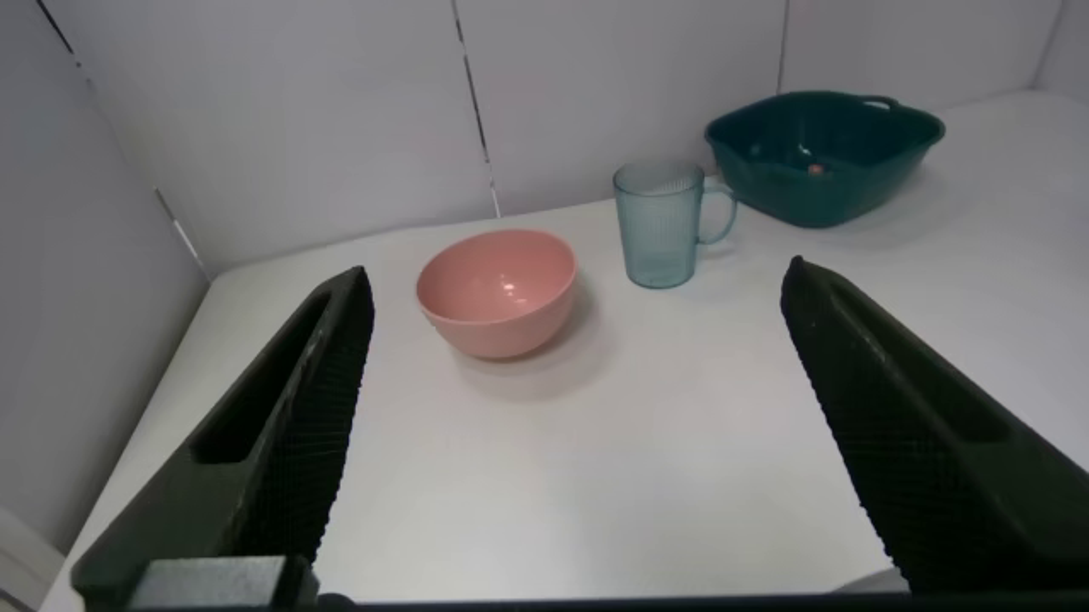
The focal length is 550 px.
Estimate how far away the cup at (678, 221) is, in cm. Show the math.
True size: about 11.8 cm
Opposite edges: (670, 161), (686, 279)
Size in the image = sqrt((686 - 670)^2 + (279 - 161)^2) = 119 px
Depth = focal length * true size / size in the image = 550 * 11.8 / 119 = 54.5 cm
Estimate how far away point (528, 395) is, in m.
0.469
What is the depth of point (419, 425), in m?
0.460
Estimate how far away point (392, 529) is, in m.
0.385
